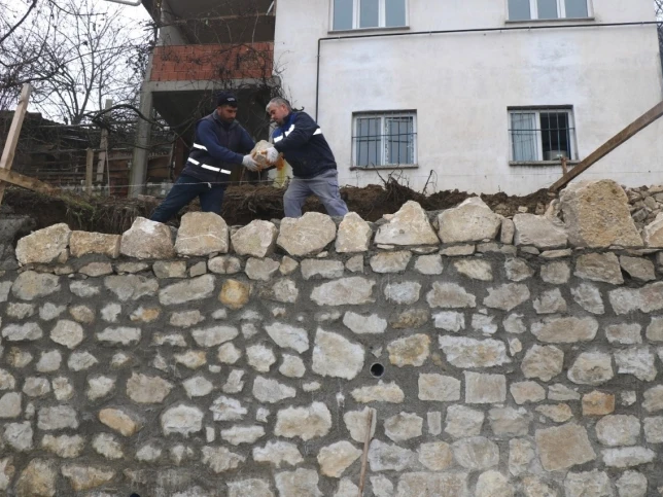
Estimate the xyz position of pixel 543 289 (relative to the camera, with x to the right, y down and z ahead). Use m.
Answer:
(1.24, 0.24, 3.68)

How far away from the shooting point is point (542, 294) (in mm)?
3667

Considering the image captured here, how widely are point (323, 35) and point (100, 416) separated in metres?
8.38

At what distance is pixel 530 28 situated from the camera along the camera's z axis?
10151 millimetres

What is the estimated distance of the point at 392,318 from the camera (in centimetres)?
372

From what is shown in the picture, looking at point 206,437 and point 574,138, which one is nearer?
point 206,437

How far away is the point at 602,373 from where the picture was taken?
3.53m

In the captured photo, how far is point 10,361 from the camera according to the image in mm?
3966

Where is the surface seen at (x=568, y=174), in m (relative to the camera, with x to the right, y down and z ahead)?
(1.90, -0.59, 5.03)

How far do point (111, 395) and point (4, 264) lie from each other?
1.20 m

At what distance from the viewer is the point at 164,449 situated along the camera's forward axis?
3697 millimetres

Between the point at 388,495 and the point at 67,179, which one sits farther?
the point at 67,179

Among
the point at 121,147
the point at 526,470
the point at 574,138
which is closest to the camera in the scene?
the point at 526,470

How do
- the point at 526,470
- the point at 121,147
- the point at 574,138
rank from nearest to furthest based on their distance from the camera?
1. the point at 526,470
2. the point at 574,138
3. the point at 121,147

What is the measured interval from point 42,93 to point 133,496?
8528 millimetres

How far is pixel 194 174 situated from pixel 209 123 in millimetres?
417

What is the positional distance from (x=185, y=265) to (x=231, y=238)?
0.34m

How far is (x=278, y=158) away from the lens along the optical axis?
4600mm

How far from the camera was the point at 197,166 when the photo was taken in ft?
15.3

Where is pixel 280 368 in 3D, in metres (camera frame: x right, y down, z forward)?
(-0.30, 0.72, 3.72)

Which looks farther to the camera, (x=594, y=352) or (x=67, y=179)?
(x=67, y=179)

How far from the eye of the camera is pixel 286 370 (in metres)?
3.72

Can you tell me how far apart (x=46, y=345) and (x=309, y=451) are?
5.96ft
